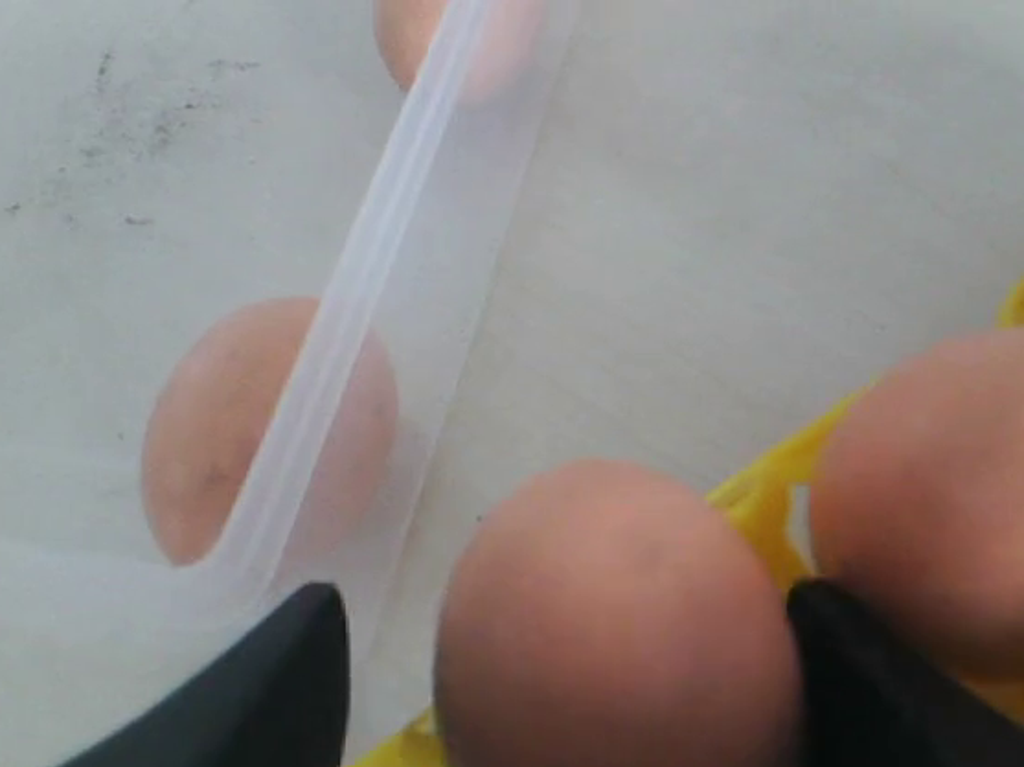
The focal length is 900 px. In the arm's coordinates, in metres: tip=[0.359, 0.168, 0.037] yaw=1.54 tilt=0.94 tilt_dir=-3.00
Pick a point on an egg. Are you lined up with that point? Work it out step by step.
Egg: at (613, 664)
Spot straight below the gripper: (568, 642)
Gap right in the image ≈ 0.010 m
Gap up in the image ≈ -0.011 m
Image right, in the arm's axes = (cos(yaw), sin(yaw)) = (cos(1.54), sin(1.54)) = (0.031, 1.000)
Image up, in the arm's axes = (-sin(yaw), cos(yaw)) = (-1.000, 0.031)
Move = gap right × image right + gap up × image up = 0.010 × (0.031, 1.000) + (-0.011) × (-1.000, 0.031) = (0.011, 0.010) m
New position = tip + move = (0.359, 0.168) + (0.011, 0.010) = (0.370, 0.178) m
Distance to move = √(0.011² + 0.010²) = 0.015 m
Lined up (within 0.02 m)? 0.015 < 0.02, so yes
